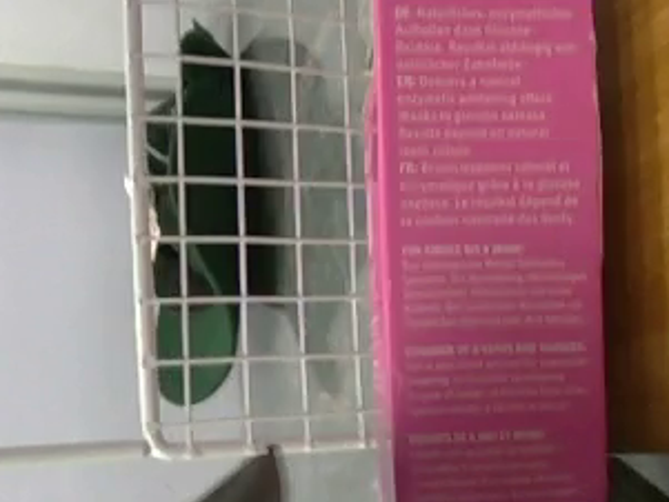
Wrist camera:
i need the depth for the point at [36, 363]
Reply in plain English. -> The estimated depth of the point at [36, 363] from the camera is 64.2 cm.
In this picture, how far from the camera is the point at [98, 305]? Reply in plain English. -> The estimated depth of the point at [98, 305] from the camera is 66.3 cm.
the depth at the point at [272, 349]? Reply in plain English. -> From the look of it, the point at [272, 349] is 46.9 cm from the camera.
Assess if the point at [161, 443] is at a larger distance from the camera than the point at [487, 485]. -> Yes
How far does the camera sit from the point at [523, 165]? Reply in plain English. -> The depth of the point at [523, 165] is 12.6 cm.
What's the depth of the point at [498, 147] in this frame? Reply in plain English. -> From the look of it, the point at [498, 147] is 12.6 cm from the camera.
